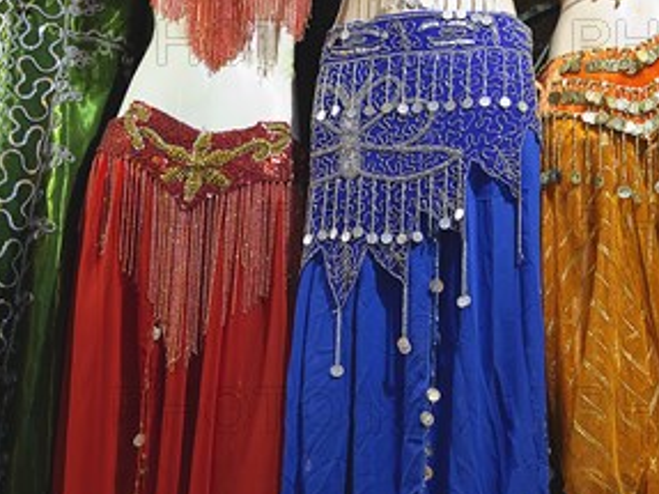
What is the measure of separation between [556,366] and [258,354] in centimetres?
46

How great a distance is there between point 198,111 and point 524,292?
0.63 m

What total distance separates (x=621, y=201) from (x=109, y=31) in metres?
0.95

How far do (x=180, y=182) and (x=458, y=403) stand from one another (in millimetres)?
581

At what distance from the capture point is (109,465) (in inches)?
98.9

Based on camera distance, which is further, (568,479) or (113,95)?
(113,95)

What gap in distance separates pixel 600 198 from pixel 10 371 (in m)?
0.98

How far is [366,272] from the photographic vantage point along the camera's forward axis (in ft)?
8.17

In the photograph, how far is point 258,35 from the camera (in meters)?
2.74

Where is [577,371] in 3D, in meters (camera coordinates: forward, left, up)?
(2.43, -0.37, -0.18)

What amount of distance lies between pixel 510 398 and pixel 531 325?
12 centimetres

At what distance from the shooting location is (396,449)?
2.42m

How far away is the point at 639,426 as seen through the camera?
2.35 meters

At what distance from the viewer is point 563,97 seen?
2.57 metres

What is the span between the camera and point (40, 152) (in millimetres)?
2748

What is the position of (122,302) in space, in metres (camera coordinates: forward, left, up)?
(2.59, 0.33, -0.09)

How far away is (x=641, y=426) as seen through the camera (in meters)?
2.35

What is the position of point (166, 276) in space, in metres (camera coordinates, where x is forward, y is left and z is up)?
(2.59, 0.26, -0.05)

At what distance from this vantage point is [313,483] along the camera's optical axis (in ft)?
7.95
